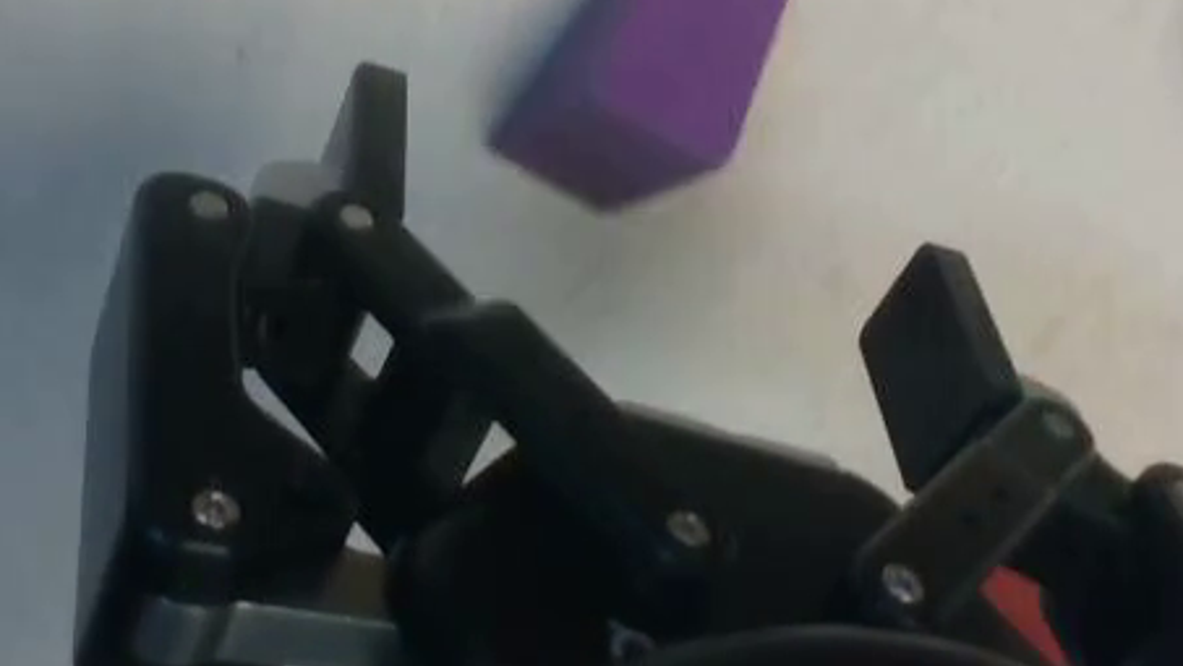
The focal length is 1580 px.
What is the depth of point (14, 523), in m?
0.347
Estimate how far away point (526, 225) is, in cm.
30.9
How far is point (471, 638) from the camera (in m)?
0.137
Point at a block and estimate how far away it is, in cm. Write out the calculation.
Position in the image: (641, 43)
Opposite edges: (578, 5), (746, 117)
Apparent size = √((746 - 578)² + (117 - 5)²) = 202 px
Actual size ≈ 3.6 cm
Depth = focal length · actual size / apparent size = 1580 · 3.6 / 202 = 28.2 cm
